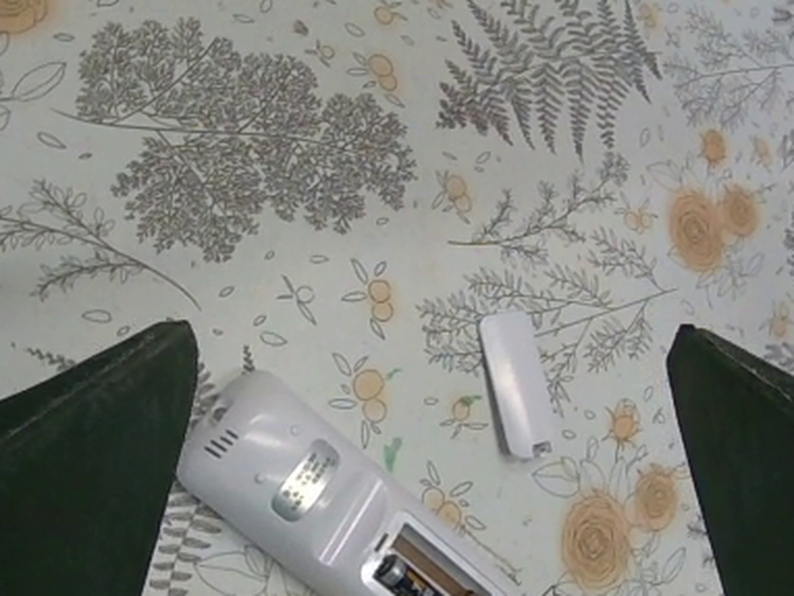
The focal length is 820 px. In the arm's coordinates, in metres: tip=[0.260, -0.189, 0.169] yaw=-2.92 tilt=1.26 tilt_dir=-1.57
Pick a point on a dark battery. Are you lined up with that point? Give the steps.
Dark battery: pixel (395, 574)
Where the gripper would land, going straight down: (178, 417)
Error right in the picture ≈ 0.073 m
Error up in the picture ≈ -0.049 m
Picture right, in the arm's axes = (cos(yaw), sin(yaw)) = (cos(-2.92), sin(-2.92)) = (-0.976, -0.220)
Picture up, in the arm's axes = (-sin(yaw), cos(yaw)) = (0.220, -0.976)
Move = error right × picture right + error up × picture up = 0.073 × (-0.976, -0.220) + (-0.049) × (0.220, -0.976) = (-0.082, 0.032) m
New position = tip + move = (0.260, -0.189) + (-0.082, 0.032) = (0.178, -0.157) m
Length of the move = √((-0.082)² + 0.032²) = 0.088 m
Lined up (within 0.02 m)? 0.088 ≥ 0.02, so no
